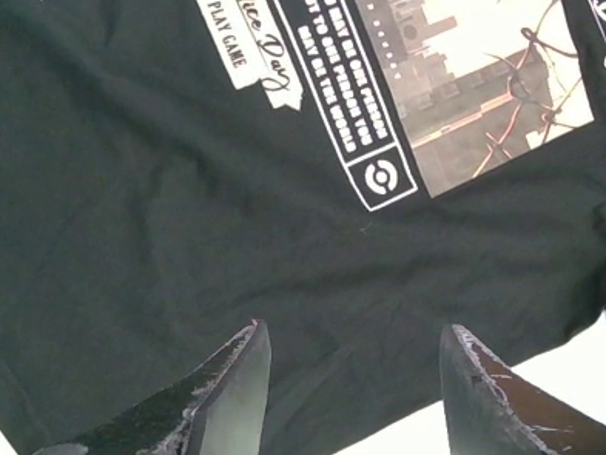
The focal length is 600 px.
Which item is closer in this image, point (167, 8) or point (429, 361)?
point (167, 8)

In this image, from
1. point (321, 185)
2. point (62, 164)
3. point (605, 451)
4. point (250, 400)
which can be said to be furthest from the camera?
point (321, 185)

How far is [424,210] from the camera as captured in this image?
0.37 metres

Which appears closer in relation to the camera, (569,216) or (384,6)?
(384,6)

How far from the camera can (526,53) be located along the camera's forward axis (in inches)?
14.83

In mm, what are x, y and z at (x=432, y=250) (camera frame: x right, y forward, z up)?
(82, 377, -15)

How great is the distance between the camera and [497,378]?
0.10m

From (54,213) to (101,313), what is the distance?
0.196 ft

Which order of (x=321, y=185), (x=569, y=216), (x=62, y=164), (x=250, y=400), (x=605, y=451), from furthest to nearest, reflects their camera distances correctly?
(x=569, y=216)
(x=321, y=185)
(x=62, y=164)
(x=250, y=400)
(x=605, y=451)

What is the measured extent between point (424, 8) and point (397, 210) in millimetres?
121

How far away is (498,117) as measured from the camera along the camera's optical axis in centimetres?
37.8

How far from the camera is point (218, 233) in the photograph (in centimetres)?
35.1

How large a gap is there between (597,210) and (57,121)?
1.103 ft

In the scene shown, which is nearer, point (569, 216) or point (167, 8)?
point (167, 8)

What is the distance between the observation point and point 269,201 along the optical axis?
35.4 centimetres

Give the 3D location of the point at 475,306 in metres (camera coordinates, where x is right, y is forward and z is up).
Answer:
(0.114, 0.388, -0.052)

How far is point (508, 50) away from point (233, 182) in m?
0.19

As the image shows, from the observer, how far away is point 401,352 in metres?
0.38

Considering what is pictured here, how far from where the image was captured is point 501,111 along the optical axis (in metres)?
0.38

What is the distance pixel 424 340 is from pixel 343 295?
64 mm

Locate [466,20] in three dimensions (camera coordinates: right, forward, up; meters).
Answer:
(0.100, 0.367, 0.126)

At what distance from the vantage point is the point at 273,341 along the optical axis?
0.36 metres

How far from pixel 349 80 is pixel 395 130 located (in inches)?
1.58
